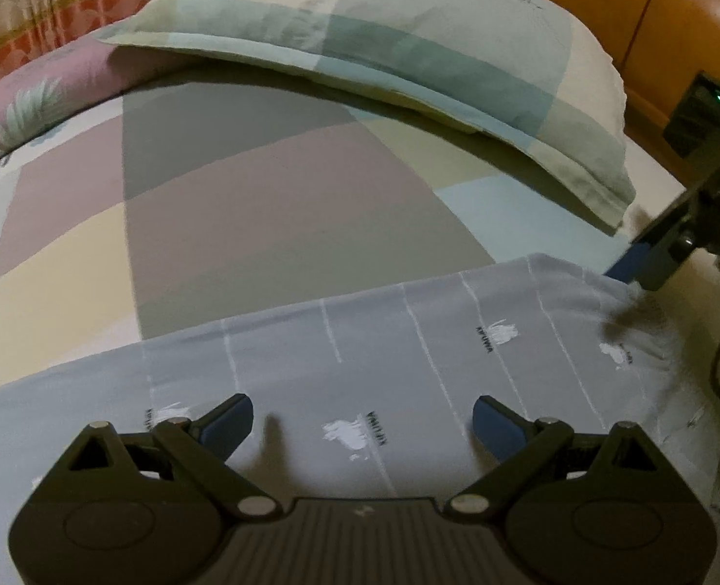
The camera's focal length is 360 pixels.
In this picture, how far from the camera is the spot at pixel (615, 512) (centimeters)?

4.6

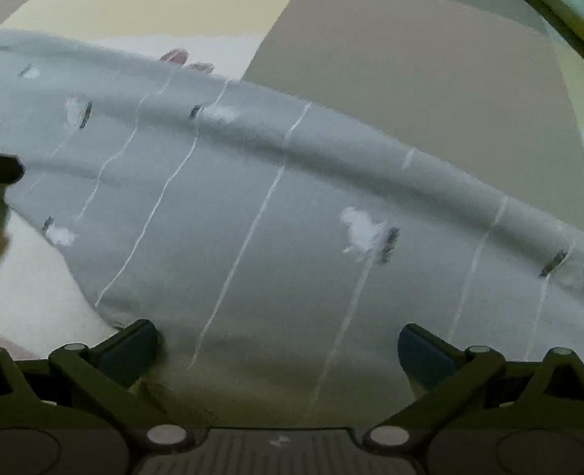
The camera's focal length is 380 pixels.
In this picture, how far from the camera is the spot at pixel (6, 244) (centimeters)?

15.5

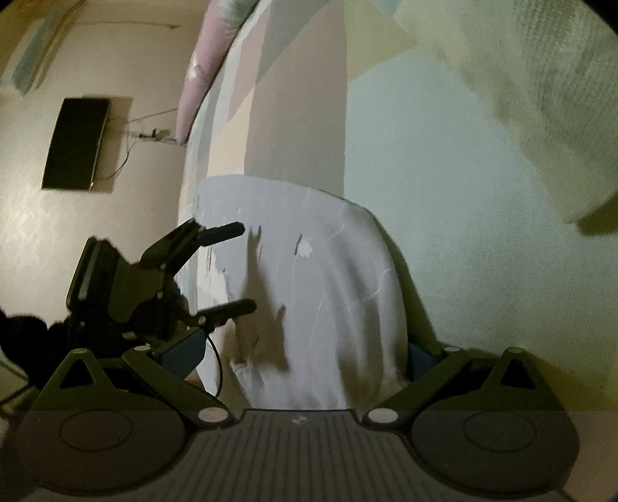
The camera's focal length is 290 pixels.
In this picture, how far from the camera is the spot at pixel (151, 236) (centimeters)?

195.3

